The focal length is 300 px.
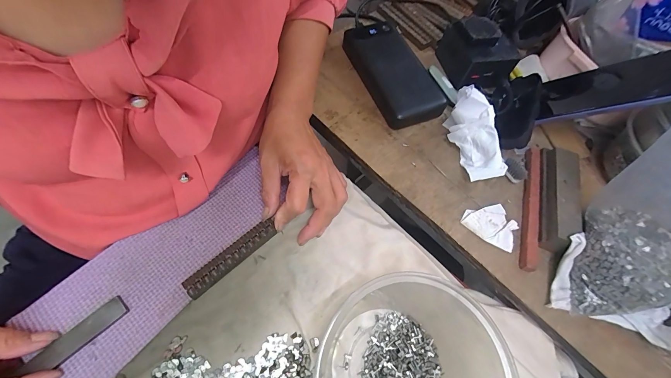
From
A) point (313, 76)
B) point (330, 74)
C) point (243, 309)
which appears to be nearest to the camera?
point (243, 309)

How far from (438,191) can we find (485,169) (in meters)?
0.06

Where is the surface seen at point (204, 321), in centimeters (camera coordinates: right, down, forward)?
(-11.7, 11.8, 26.3)

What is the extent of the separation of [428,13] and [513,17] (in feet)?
0.38

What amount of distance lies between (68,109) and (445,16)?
1.565 ft

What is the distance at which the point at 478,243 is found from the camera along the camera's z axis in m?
0.30

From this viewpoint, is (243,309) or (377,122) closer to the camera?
(243,309)

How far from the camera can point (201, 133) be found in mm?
219

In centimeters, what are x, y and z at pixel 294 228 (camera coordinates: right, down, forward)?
(-4.3, 4.2, 31.3)

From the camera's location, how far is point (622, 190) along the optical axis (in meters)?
0.32

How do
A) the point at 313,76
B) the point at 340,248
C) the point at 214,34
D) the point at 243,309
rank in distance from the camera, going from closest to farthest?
1. the point at 214,34
2. the point at 243,309
3. the point at 340,248
4. the point at 313,76

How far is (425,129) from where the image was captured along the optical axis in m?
0.36

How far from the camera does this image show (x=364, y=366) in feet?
0.88

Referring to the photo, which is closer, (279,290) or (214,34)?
(214,34)

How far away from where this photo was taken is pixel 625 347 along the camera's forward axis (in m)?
0.26

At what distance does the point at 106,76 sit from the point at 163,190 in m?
0.14

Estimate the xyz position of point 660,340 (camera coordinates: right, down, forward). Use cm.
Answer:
(28.3, 13.2, 25.7)

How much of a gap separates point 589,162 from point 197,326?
1.545ft

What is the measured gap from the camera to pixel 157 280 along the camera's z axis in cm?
27.6

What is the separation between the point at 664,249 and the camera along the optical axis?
0.937ft

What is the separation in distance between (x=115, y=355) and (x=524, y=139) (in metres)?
0.43

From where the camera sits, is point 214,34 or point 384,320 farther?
point 384,320

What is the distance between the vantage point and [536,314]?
274 mm
